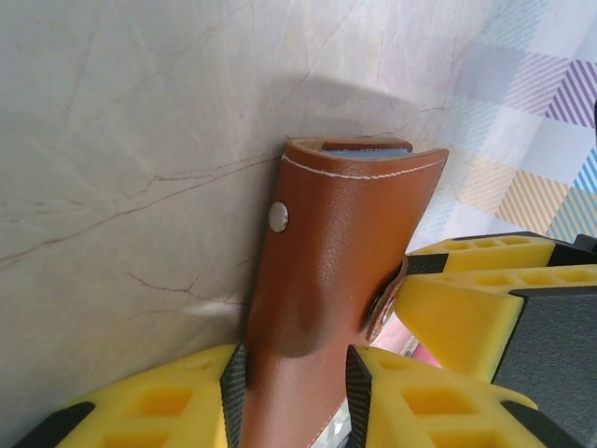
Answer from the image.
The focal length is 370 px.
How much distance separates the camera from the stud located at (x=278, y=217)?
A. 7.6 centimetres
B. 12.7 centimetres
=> A
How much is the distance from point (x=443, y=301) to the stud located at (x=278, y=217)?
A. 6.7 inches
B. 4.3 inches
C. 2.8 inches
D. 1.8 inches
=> C
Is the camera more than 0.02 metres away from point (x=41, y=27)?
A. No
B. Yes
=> B
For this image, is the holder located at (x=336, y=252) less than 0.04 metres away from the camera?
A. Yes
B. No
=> B
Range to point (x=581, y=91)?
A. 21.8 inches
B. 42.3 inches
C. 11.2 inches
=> A
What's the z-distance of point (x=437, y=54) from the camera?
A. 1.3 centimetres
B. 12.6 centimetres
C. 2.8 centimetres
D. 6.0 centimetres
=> B
